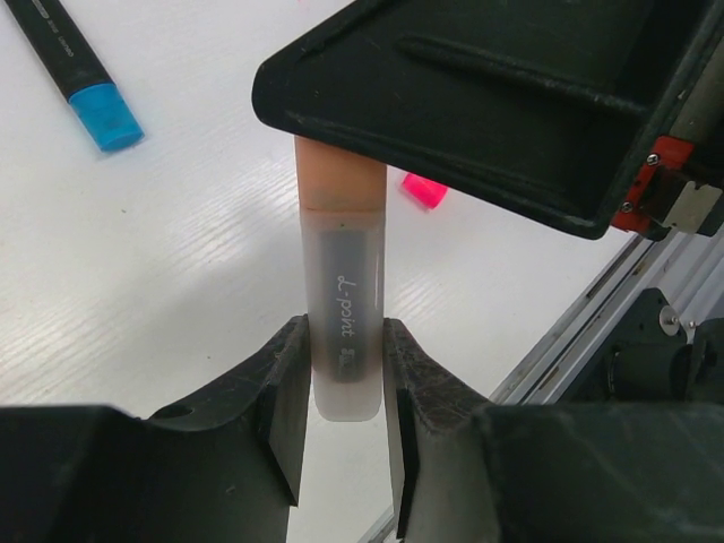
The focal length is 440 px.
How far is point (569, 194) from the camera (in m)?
0.091
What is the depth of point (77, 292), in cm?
24.3
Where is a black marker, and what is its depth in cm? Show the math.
Position in the image: (79, 74)
Opposite edges: (54, 82), (95, 55)
Span in pixels = √((95 − 54)² + (82 − 55)²) = 49 px
True span ≈ 2.7 cm
Distance from the camera = focal length × true span ÷ span in pixels = 440 × 2.7 ÷ 49 = 24.2 cm
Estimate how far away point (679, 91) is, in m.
0.076
